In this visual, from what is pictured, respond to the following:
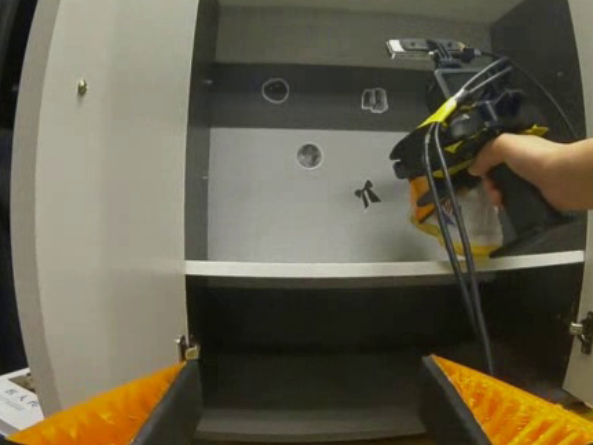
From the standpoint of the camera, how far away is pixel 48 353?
0.16m

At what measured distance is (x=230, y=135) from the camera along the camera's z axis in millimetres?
628

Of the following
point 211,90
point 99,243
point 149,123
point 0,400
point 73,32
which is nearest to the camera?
point 73,32

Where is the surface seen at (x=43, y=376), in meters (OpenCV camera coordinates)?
(-0.113, 0.081, 0.163)

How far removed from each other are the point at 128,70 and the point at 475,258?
1.132 feet

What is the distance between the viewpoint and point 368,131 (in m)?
0.64

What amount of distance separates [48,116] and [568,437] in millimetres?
219

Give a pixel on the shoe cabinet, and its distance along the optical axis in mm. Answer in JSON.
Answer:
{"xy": [108, 87], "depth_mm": 220}

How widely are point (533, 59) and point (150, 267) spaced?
56.4cm

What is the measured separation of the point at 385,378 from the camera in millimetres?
523

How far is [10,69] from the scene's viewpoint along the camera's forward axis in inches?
30.85

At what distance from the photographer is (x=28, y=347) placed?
16.1 centimetres

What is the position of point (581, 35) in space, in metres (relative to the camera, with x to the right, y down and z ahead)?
(0.333, -0.240, 0.390)

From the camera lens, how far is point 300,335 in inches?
25.45

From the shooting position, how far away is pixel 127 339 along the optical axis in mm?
257

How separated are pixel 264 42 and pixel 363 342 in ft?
1.78

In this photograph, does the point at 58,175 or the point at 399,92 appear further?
the point at 399,92

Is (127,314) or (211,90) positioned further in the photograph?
(211,90)
